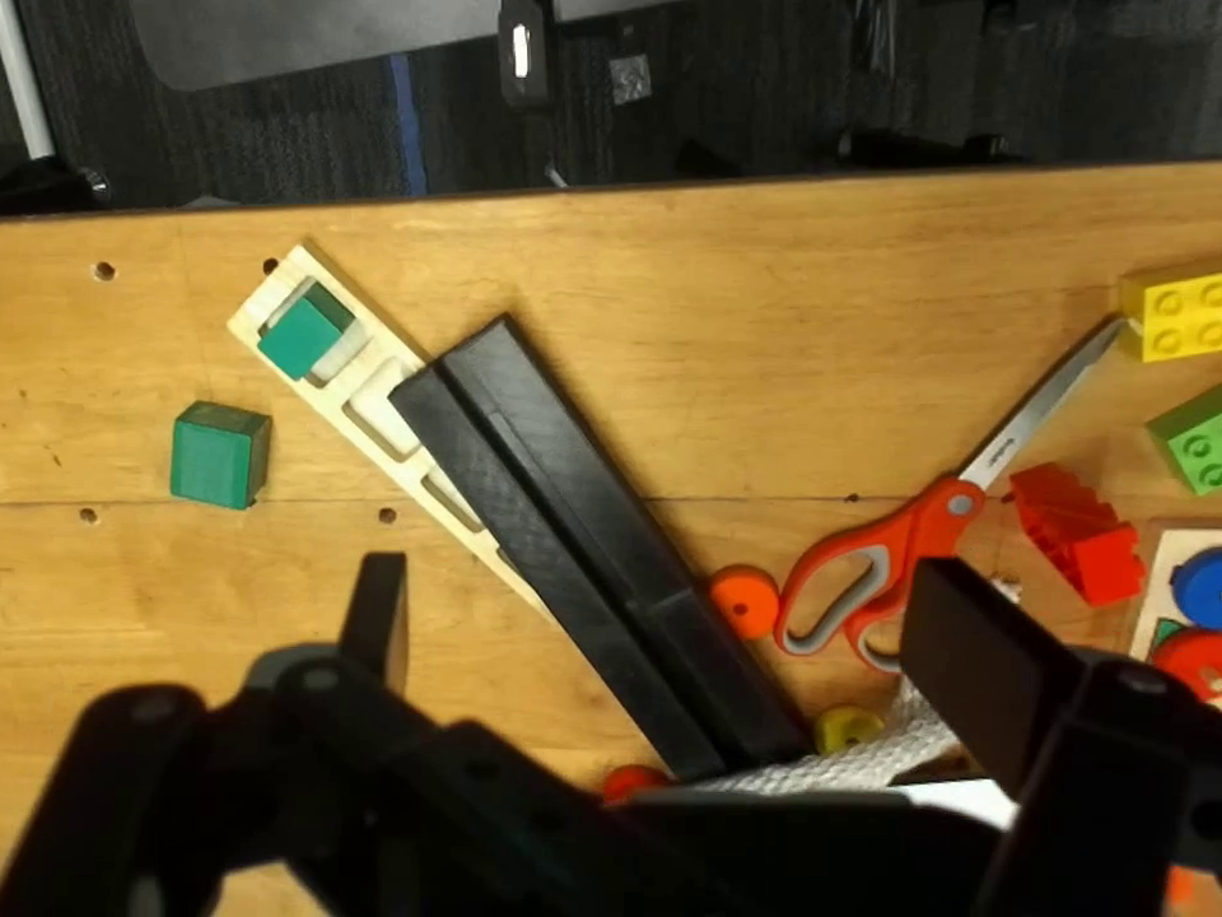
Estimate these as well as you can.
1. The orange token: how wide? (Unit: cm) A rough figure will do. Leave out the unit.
3
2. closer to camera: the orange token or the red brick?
red brick
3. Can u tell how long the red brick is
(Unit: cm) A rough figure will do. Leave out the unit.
7
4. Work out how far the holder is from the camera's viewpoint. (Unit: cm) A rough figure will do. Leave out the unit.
41
